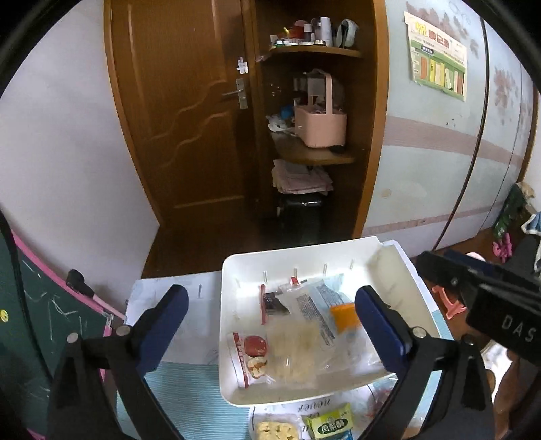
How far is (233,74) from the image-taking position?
89.6cm

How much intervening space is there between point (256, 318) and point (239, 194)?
1179mm

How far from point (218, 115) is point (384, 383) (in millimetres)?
1318

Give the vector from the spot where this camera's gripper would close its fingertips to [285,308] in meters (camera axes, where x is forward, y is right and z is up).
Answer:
(0.193, 0.027, -0.094)

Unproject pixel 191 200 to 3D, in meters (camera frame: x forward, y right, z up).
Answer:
(1.415, -0.559, 0.206)

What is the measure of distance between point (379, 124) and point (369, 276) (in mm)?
501

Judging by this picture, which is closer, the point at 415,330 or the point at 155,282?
the point at 415,330

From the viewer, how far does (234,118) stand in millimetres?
1077

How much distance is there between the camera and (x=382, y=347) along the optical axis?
7.3 cm

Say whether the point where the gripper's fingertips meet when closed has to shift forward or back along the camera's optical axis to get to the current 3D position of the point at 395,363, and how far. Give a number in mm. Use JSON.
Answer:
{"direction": "back", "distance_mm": 71}

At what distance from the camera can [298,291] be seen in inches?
13.45

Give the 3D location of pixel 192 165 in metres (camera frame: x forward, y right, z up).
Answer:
(1.241, -0.495, 0.416)

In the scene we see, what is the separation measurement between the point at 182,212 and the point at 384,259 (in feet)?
4.66

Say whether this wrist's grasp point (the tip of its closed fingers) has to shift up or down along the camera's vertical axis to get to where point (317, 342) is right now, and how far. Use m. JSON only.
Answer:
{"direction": "down", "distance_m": 0.133}

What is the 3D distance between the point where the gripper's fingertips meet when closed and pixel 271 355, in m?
0.20

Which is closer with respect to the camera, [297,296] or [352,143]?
[297,296]

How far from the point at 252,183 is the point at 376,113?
982mm

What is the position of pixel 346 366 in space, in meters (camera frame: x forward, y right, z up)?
(0.242, 0.114, -0.202)

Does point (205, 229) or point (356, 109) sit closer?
point (356, 109)

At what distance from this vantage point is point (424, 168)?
0.70m

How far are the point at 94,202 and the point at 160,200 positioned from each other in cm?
62.2

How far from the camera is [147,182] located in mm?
1261

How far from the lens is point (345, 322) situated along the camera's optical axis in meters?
0.28

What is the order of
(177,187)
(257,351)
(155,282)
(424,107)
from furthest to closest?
(177,187) → (424,107) → (155,282) → (257,351)

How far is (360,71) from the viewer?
50.1 cm

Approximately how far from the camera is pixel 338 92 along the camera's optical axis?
63.3 cm

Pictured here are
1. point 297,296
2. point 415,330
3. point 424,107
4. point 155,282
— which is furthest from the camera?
point 424,107
